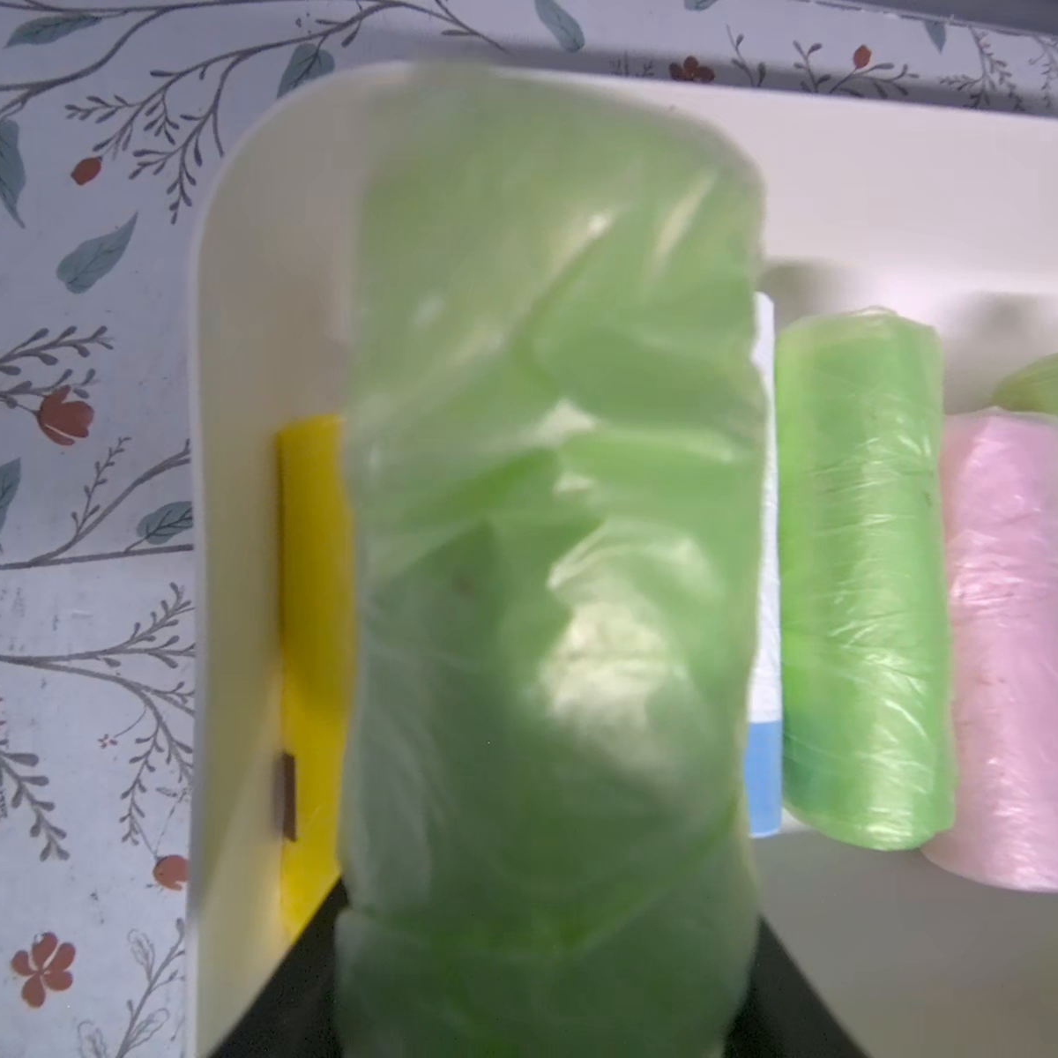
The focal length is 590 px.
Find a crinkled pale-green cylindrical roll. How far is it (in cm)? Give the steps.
Position in the image: (868, 751)
Opposite edges: (781, 581), (944, 579)
Size in pixels = sqrt((944 - 781)^2 + (581 - 579)^2) = 163 px
True size ≈ 4.5 cm
Distance = focal length * true size / size in pixels = 590 * 4.5 / 163 = 16.3 cm
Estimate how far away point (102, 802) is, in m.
0.176
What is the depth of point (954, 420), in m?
0.182
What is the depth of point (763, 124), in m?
0.158
